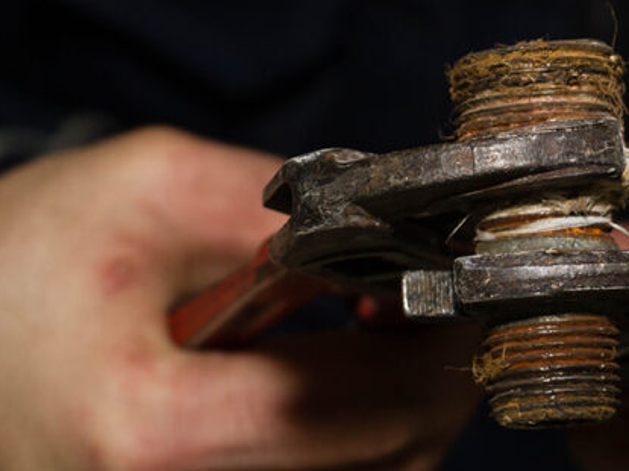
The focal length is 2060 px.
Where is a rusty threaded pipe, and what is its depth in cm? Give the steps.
Pixel: (563, 343)
Edges: (532, 41), (553, 426)
Apparent span = √((553 − 532)² + (426 − 41)²) = 386 px
Real span ≈ 6.0 cm
Distance from the camera = focal length × real span / apparent span = 2060 × 6.0 / 386 = 32.0 cm
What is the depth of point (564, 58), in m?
0.321
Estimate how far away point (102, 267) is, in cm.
39.9
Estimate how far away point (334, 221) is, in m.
0.313
